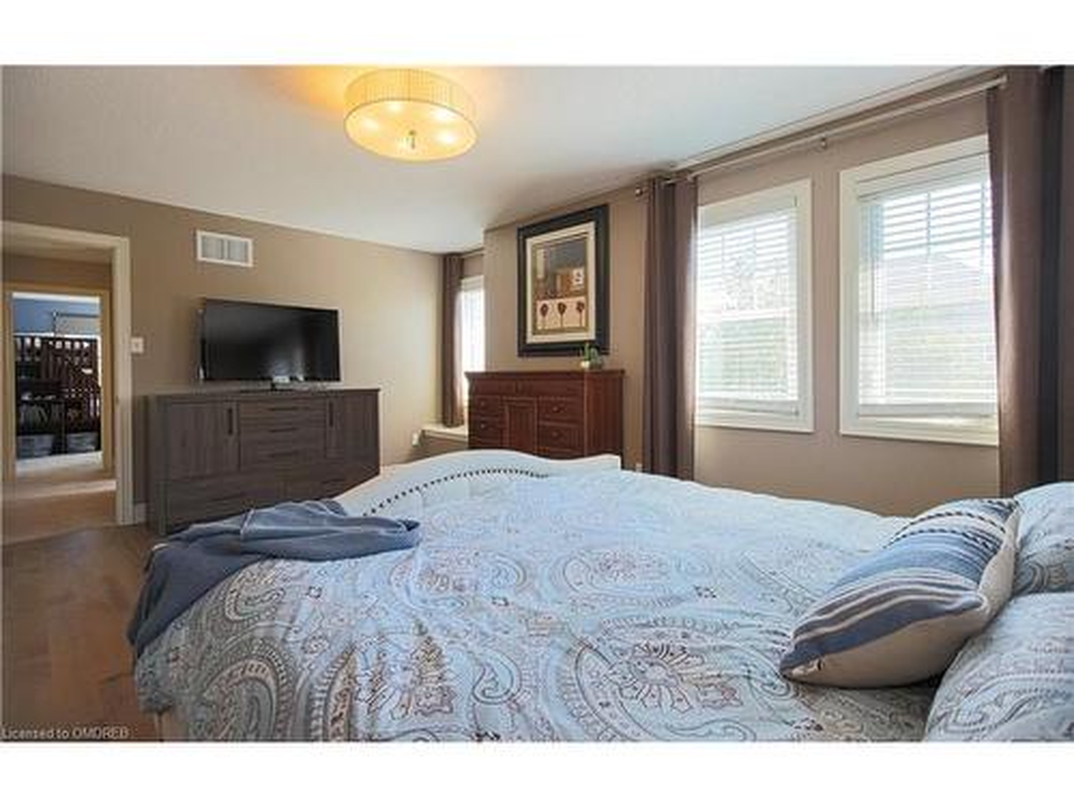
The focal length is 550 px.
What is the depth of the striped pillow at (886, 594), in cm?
73.5
